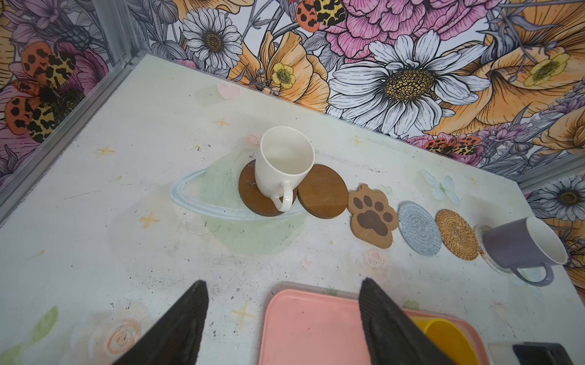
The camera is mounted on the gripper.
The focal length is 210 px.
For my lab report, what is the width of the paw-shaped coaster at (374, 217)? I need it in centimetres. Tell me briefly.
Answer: Probably around 11 centimetres.
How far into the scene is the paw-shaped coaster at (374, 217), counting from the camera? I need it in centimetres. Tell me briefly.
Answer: Depth: 42 centimetres.
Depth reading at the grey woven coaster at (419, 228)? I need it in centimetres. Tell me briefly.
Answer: Roughly 44 centimetres from the viewpoint.
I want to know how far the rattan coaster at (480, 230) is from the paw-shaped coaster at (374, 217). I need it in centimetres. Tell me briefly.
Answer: Best guess: 30 centimetres.
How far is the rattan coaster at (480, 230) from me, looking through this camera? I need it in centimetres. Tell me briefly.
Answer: Roughly 49 centimetres.
